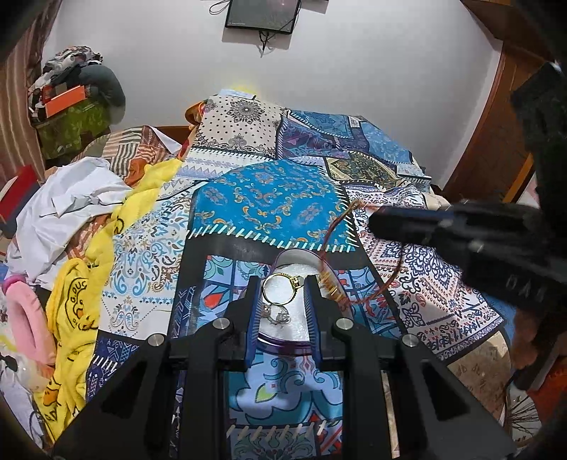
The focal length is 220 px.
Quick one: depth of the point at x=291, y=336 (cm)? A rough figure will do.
16 cm
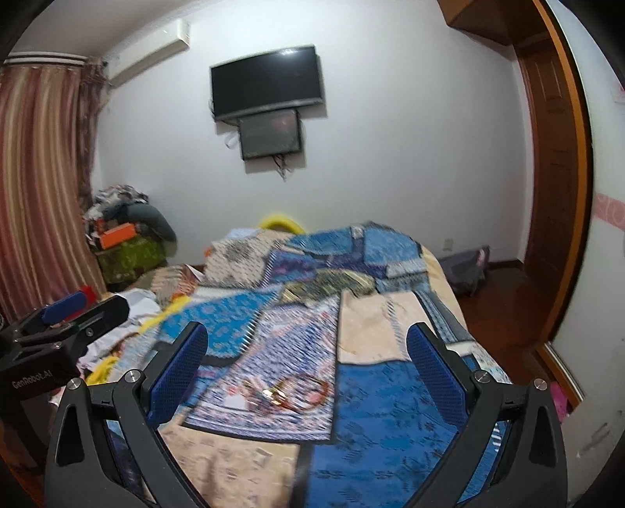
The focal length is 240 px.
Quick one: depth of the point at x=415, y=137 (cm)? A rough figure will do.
133 cm
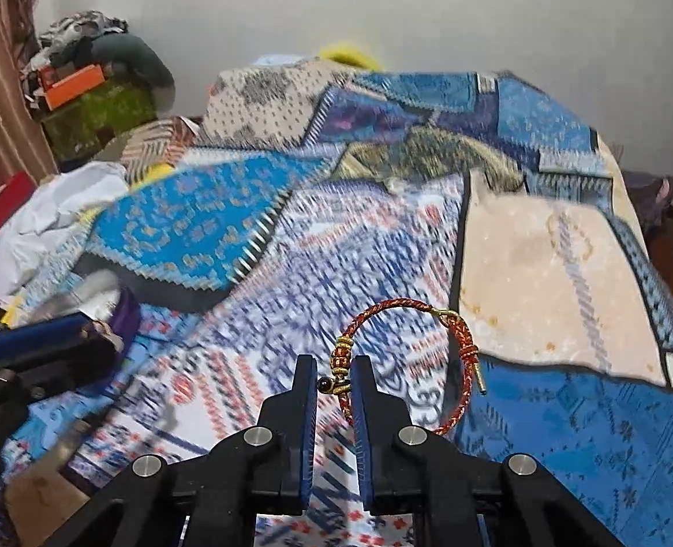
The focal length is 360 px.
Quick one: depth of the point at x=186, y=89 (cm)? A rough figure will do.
149 cm
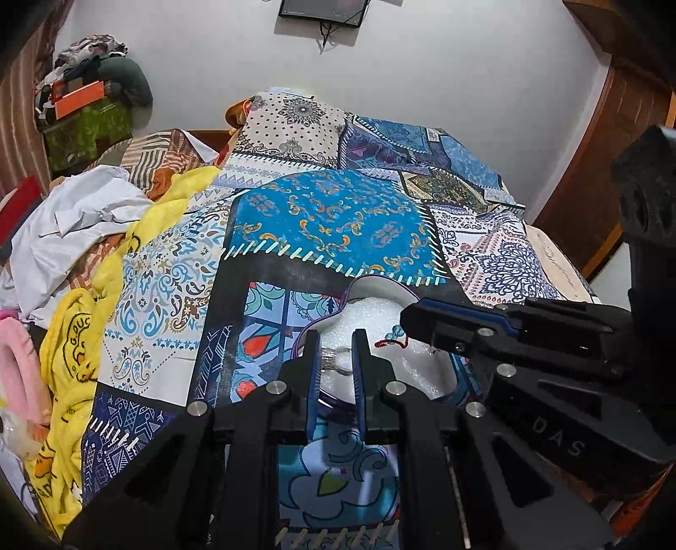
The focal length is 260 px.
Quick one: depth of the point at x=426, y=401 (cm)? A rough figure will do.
7 cm
